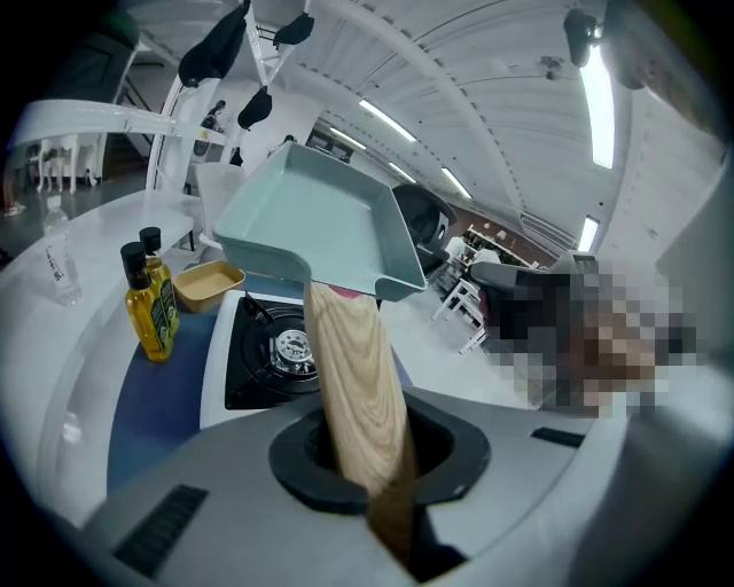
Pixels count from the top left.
* **measured distance the surface at <439, 354> to the surface at <356, 380>:** 223.7 centimetres
* **distance the surface at <367, 146> to the surface at <267, 263>:** 603.3 centimetres
* **the surface at <443, 355> camera range:** 202.3 centimetres
* **camera proximity the surface at <306, 170> vs the surface at <356, 380>:** the surface at <356, 380>
* **Euclidean the surface at <306, 170>–the surface at <443, 355>:** 229.2 centimetres
* **the surface at <439, 354> camera depth:** 200.6 centimetres
